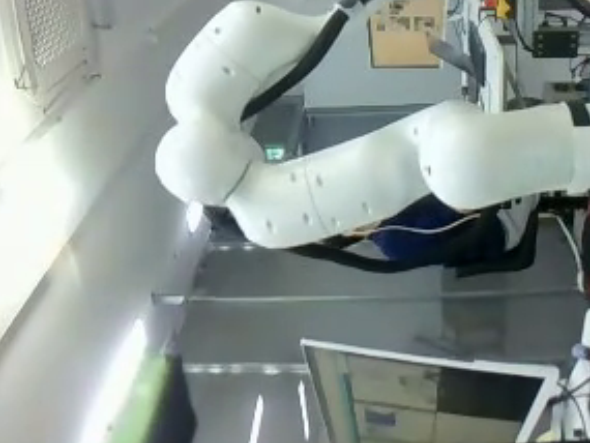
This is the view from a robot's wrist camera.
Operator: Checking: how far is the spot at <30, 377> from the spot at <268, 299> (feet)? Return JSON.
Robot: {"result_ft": 5.7}
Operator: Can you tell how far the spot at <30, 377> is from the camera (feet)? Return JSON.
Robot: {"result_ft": 9.1}
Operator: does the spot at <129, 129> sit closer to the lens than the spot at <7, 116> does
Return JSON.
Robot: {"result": false}
